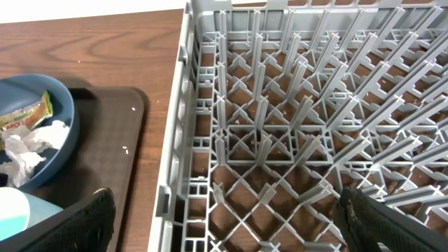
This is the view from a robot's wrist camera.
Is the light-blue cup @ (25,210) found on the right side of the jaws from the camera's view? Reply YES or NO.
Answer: NO.
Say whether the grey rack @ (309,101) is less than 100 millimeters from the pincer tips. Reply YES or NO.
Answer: NO.
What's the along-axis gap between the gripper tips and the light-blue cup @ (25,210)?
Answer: About 10.2 centimeters.
